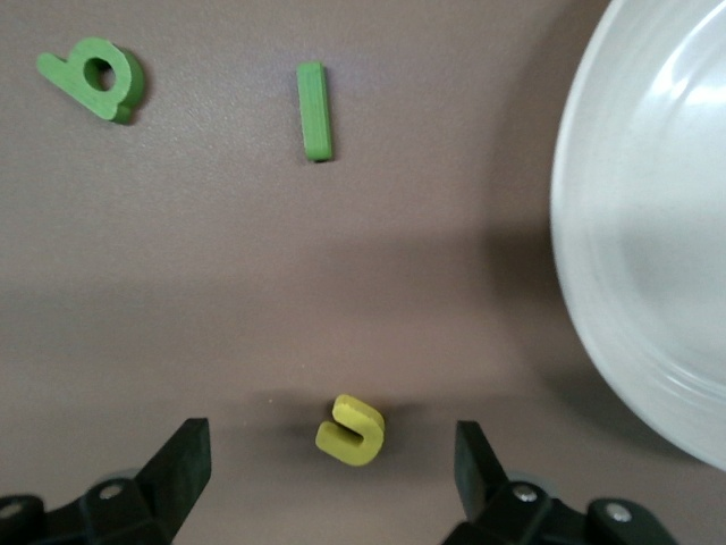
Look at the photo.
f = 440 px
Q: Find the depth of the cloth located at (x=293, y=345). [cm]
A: no cloth visible
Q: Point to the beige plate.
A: (x=647, y=239)
